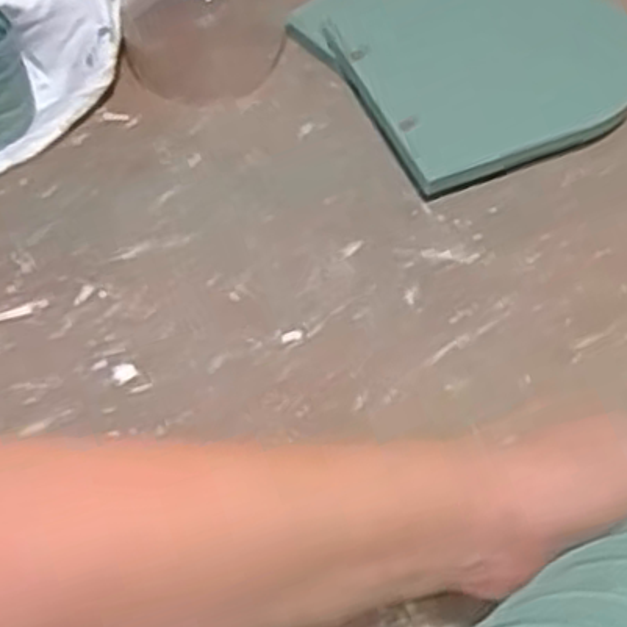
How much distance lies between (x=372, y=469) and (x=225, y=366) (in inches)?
7.68

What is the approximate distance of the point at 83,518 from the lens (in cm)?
31.7

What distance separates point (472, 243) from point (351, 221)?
0.07 meters

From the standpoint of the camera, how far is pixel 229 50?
0.65 m

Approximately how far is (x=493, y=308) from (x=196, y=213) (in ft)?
0.56

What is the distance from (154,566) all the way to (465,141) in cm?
36.4

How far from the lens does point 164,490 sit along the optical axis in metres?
0.33

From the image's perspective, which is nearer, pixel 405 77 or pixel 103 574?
pixel 103 574

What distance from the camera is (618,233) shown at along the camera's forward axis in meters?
0.58

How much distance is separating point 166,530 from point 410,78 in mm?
378

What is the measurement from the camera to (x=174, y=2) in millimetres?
691

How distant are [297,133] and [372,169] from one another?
55 mm

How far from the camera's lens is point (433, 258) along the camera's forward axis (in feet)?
1.86

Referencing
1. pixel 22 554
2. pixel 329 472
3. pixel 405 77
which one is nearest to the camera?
pixel 22 554

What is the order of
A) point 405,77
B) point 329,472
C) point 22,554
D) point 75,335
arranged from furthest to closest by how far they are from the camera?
1. point 405,77
2. point 75,335
3. point 329,472
4. point 22,554

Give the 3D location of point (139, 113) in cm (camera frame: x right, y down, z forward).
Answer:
(-10.5, -12.1, 63.3)

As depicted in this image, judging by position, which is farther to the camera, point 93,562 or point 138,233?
point 138,233

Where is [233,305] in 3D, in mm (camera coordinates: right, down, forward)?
(-41, -4, 548)

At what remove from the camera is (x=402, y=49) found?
637mm

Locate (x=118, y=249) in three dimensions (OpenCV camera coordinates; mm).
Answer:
(-106, -35, 572)

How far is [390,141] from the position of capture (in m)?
0.60

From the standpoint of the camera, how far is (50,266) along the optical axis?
0.57 m

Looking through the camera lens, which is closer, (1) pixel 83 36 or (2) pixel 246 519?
(2) pixel 246 519
